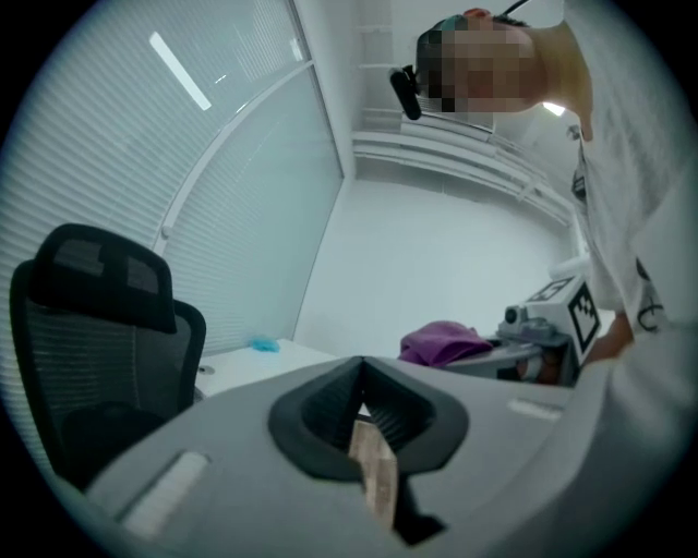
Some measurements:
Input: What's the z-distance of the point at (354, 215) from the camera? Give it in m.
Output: About 1.70 metres.
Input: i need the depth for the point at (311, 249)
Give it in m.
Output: About 1.35 metres.
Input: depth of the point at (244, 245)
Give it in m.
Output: About 0.68 metres.
